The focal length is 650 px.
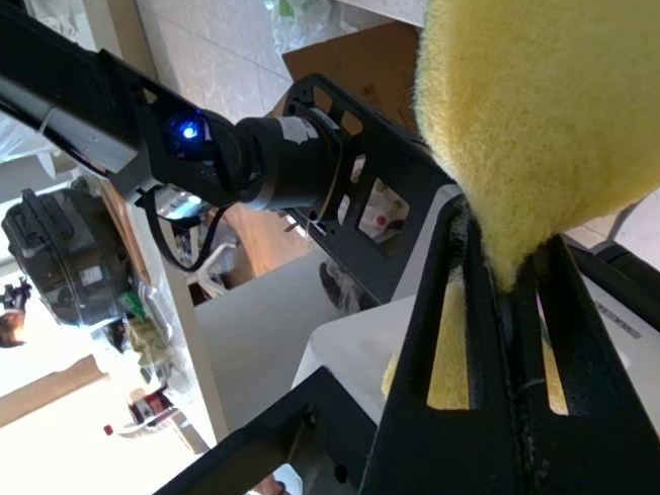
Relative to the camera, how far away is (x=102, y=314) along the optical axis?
171.9 centimetres

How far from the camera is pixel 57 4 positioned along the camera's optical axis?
123.1 centimetres

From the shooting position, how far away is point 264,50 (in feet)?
8.620

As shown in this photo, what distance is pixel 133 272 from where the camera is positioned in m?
1.667

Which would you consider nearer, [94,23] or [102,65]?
[102,65]

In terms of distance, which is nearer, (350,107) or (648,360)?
(648,360)

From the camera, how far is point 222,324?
2.189 m

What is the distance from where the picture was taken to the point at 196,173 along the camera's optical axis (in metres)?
0.537

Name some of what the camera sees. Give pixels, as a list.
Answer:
- sponge (571, 57)

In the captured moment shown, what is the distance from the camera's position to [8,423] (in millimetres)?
3655

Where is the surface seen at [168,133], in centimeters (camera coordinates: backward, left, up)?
(-51.7, 11.9, 8.6)

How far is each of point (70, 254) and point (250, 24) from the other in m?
1.453

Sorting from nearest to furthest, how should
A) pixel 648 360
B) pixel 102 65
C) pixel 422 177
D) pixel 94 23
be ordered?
pixel 648 360 < pixel 102 65 < pixel 422 177 < pixel 94 23

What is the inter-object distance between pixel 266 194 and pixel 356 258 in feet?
0.353

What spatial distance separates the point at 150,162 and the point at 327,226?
8.05 inches

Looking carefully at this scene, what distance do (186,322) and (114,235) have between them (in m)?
0.285

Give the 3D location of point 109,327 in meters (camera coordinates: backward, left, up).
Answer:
(-1.824, 0.568, -0.210)

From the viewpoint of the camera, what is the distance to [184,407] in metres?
1.830
